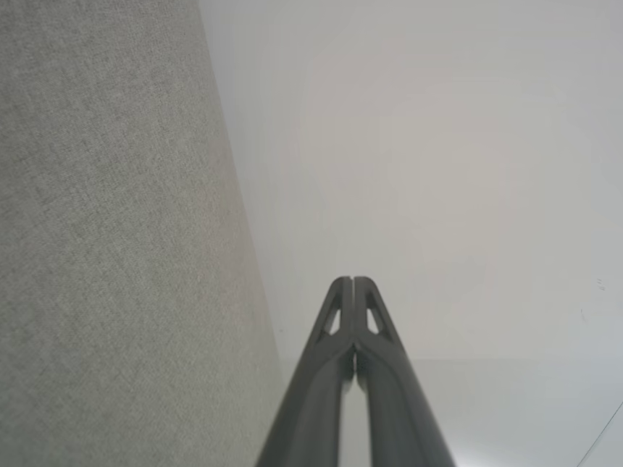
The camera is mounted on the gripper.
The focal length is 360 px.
What depth does the camera see the spot at <85, 19> at (meters)? Just the number.
=> 0.183
Estimate the camera's range to the spot at <109, 32>. Measure in meters. Just the number.
=> 0.200
Let me know the depth of the spot at <30, 225>. Measure in meters. Just the number.
=> 0.158
Range to the spot at <185, 205> (meters)? Just the number.
=> 0.276
If I'm looking through this camera, how far away is the spot at <169, 32> (meters)? Just the number.
=> 0.260
From the camera, how far is the spot at <161, 422> (meters)? Just the number.
=> 0.248
